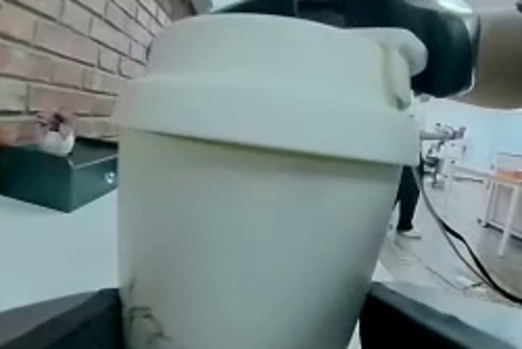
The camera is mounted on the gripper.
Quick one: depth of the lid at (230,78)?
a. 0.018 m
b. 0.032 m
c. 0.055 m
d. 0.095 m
c
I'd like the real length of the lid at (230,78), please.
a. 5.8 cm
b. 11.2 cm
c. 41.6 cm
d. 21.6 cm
a
